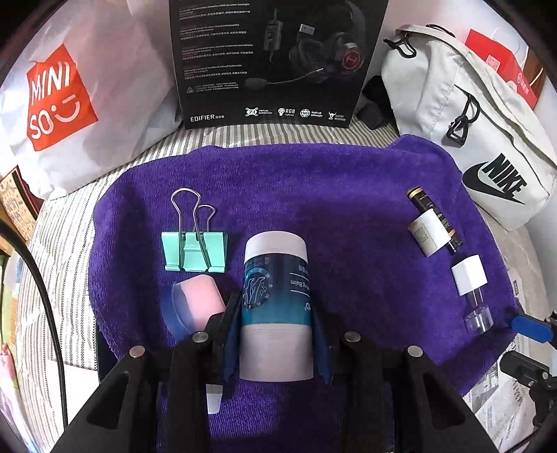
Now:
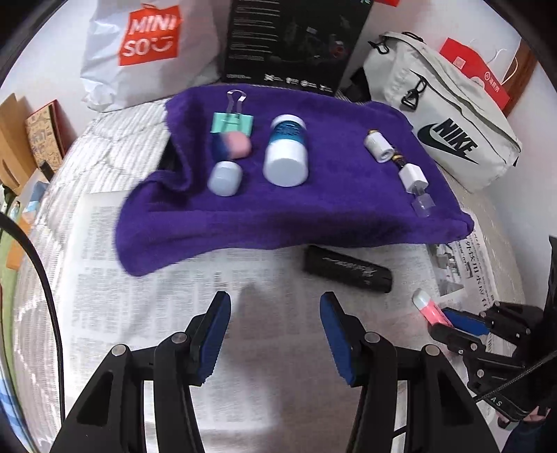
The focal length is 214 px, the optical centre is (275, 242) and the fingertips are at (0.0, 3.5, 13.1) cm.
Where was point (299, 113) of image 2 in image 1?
[303, 185]
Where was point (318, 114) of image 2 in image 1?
[333, 177]
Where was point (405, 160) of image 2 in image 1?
[458, 239]
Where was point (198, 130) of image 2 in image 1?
[145, 264]
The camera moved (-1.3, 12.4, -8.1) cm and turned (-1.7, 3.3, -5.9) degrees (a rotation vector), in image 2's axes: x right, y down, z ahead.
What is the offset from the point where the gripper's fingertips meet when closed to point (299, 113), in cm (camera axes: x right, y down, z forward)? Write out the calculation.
In image 1: (303, 185)
Lens distortion: too large to triangulate
Depth by eye ≈ 25.1 cm
Right of the camera ≈ 3.3 cm
Down from the camera ≈ -17.4 cm
Offset = (right, down, depth) − fingertips = (3.3, -17.4, 25.1) − (0.0, 3.5, 13.1) = (3.3, -20.9, 12.0) cm
Between the fingers? no
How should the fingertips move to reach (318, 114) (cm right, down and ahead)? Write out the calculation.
In image 1: (333, 177)
Lens distortion: too large to triangulate
Depth by eye ≈ 25.6 cm
Right of the camera ≈ 6.0 cm
Down from the camera ≈ -17.9 cm
Offset = (right, down, depth) − fingertips = (6.0, -17.9, 25.6) − (0.0, 3.5, 13.1) = (6.0, -21.4, 12.5) cm
Between the fingers? no
